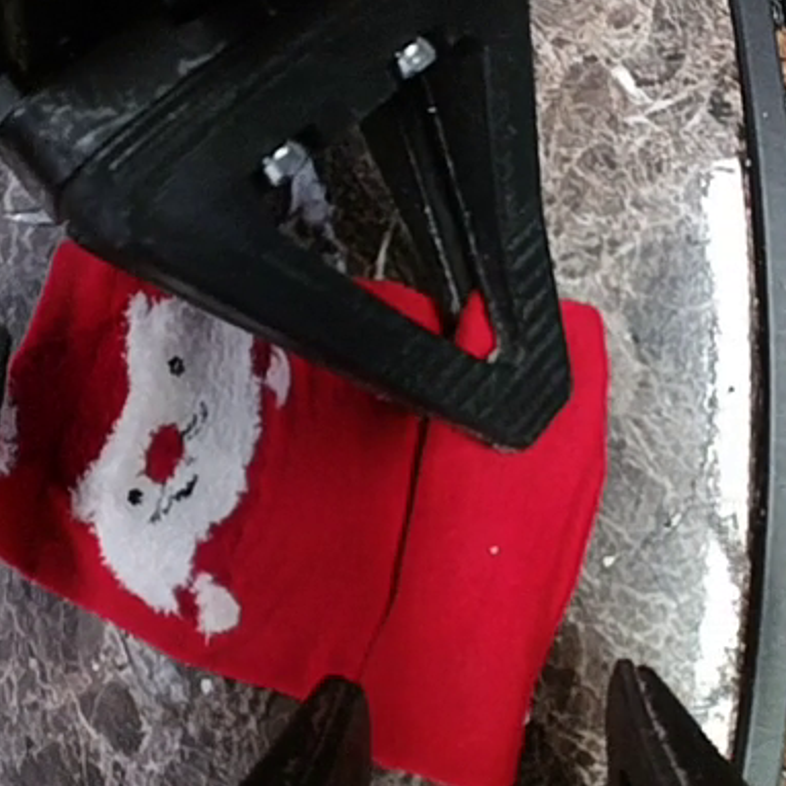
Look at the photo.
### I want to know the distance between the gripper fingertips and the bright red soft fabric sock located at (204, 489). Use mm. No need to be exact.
72 millimetres

